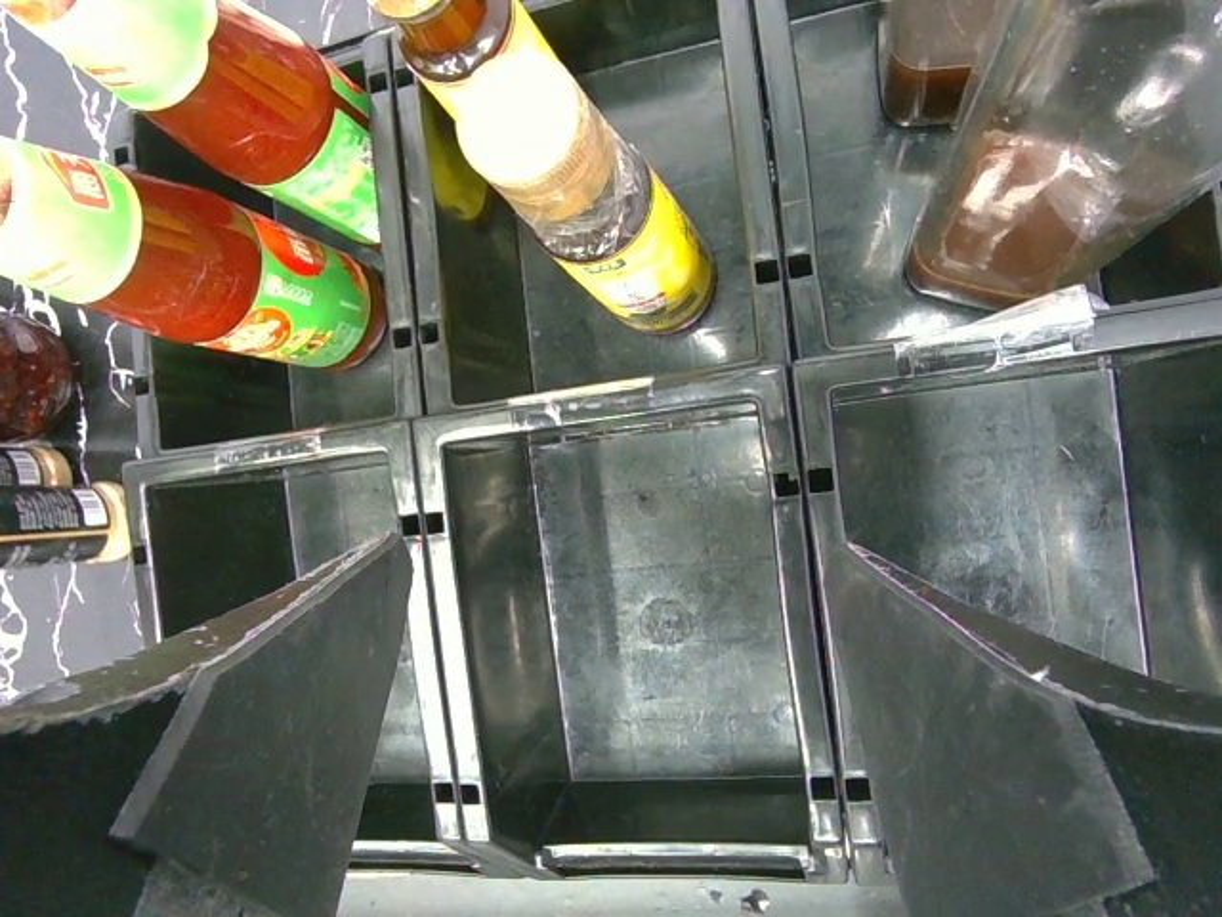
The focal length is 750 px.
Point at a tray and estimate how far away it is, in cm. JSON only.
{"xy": [617, 539], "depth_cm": 30.7}
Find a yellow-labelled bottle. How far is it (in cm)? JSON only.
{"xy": [583, 190], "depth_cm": 17.4}
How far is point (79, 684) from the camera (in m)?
0.08
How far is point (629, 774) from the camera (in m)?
0.31
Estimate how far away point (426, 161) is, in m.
0.25
